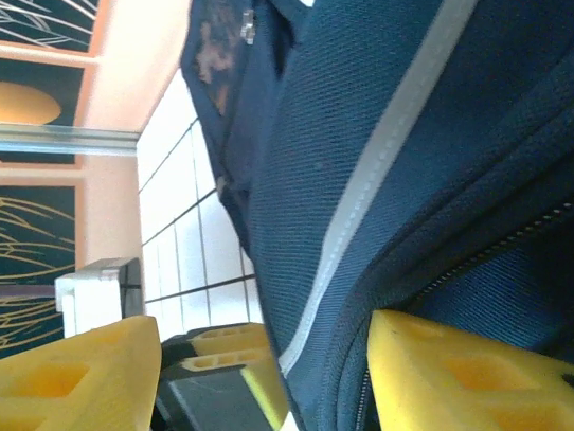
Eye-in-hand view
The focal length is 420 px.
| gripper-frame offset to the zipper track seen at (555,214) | Right 5.0 cm / up 3.6 cm / back 0.7 cm. |
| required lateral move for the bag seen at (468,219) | Right. |
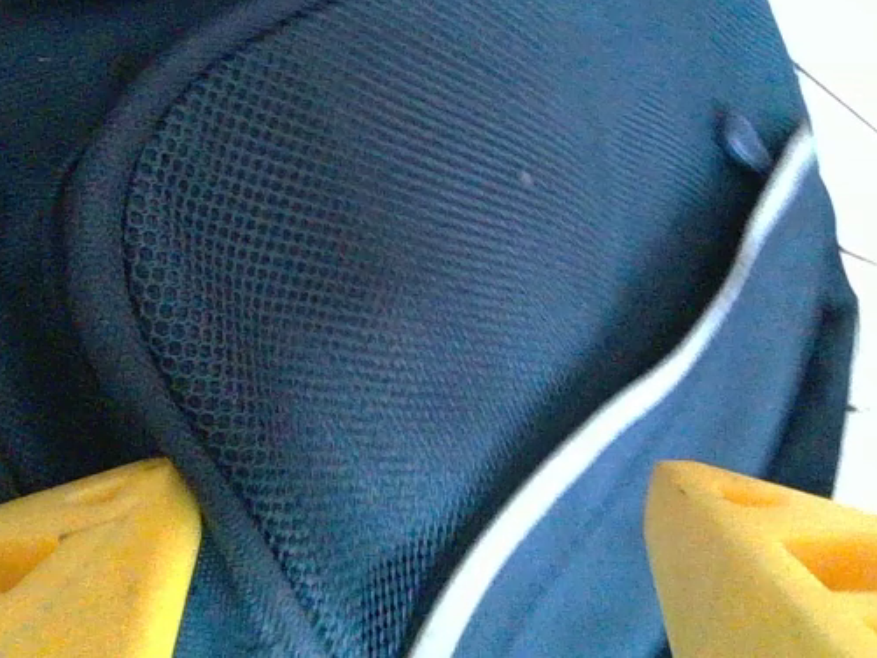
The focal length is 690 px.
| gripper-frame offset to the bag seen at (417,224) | Left 0.1 cm / up 2.3 cm / forward 3.6 cm. |
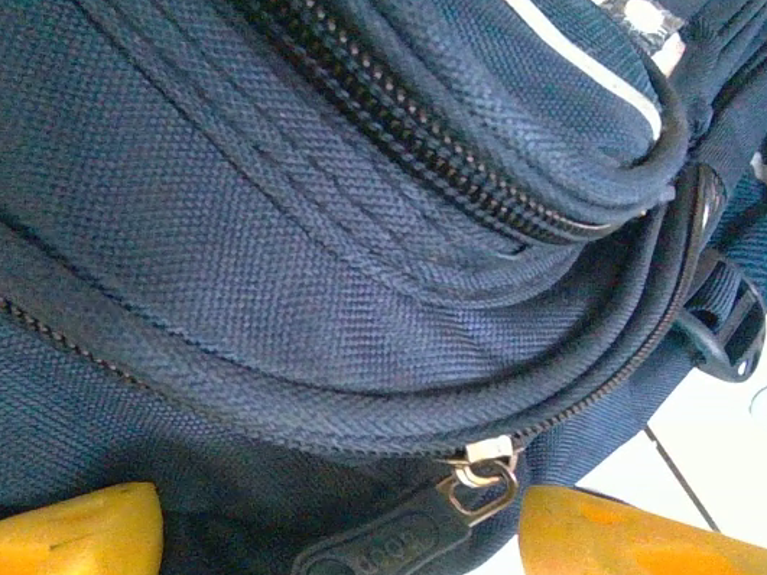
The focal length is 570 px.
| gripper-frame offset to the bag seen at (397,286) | Right 0.7 cm / up 4.1 cm / back 0.0 cm. |
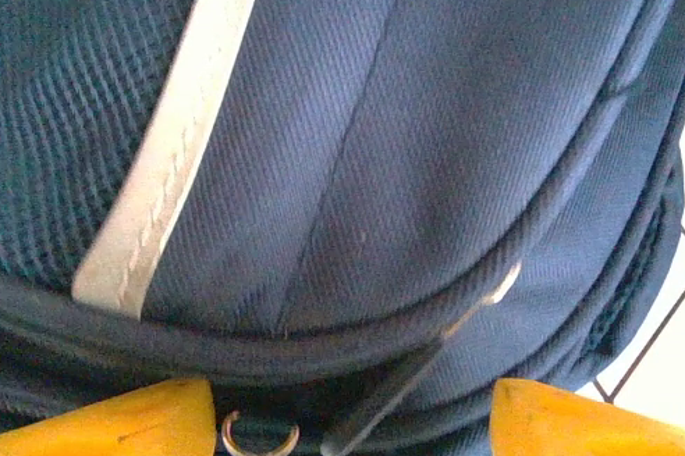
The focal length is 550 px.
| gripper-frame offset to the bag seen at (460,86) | Right 1.6 cm / up 5.1 cm / forward 1.3 cm. |
